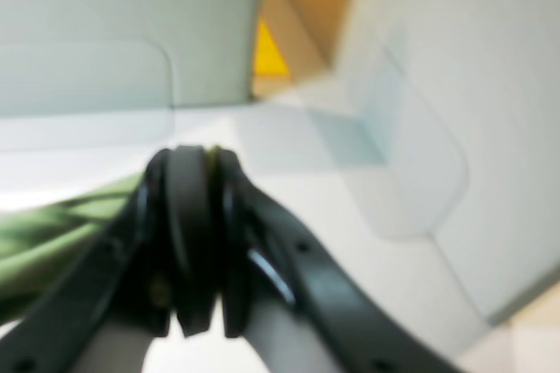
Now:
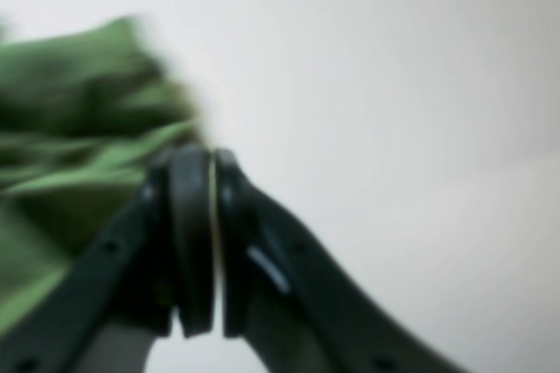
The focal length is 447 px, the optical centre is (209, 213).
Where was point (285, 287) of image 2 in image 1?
on the gripper
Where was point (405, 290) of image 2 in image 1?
out of view
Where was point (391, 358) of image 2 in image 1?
on the gripper
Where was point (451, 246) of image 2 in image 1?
out of view
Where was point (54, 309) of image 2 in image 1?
on the gripper
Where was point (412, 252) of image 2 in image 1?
out of view
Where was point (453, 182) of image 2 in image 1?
out of view
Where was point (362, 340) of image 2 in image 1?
on the gripper
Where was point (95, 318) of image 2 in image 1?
on the gripper
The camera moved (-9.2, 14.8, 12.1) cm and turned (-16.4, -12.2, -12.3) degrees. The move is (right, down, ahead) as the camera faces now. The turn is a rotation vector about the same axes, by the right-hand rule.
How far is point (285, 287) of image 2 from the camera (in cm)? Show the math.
Same point in image 1: it moves with the camera, so can't triangulate
Estimated depth ≈ 7.7 cm
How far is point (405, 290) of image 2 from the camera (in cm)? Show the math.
Same point in image 1: out of view, so can't triangulate
Estimated depth ≈ 20.3 cm
